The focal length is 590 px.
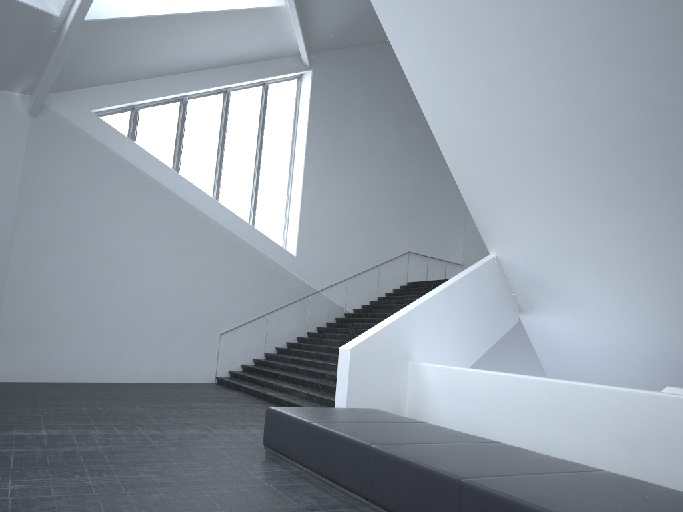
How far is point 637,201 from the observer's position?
9.25m

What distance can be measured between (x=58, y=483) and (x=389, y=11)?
892 cm

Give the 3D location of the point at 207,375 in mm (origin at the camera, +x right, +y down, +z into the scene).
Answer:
(-3460, 3097, 15303)

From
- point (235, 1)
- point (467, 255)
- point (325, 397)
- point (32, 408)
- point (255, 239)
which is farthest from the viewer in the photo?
point (467, 255)

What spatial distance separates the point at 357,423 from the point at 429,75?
7.25m

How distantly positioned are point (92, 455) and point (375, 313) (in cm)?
1228

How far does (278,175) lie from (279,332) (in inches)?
187

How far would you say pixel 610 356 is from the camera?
13.7 metres

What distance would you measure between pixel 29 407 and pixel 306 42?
40.3 ft

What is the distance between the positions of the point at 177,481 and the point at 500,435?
5.12 meters

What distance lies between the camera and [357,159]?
19.6 m

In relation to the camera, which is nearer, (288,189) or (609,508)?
(609,508)

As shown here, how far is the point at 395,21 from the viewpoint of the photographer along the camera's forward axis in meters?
10.6

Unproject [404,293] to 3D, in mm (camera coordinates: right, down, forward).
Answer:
(2049, 1225, 19227)

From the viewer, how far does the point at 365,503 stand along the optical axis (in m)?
4.82

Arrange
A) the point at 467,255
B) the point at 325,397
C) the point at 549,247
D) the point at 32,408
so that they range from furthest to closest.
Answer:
the point at 467,255, the point at 549,247, the point at 325,397, the point at 32,408

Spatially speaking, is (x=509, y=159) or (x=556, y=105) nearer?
(x=556, y=105)

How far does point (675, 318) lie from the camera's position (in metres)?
10.7

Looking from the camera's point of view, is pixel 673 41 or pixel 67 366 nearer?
pixel 673 41

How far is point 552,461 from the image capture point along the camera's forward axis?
476cm

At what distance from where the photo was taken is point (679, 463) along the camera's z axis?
20.9 feet

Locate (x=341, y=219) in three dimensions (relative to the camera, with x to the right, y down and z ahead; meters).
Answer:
(-0.01, -1.16, 18.93)

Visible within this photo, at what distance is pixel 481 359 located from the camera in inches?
860
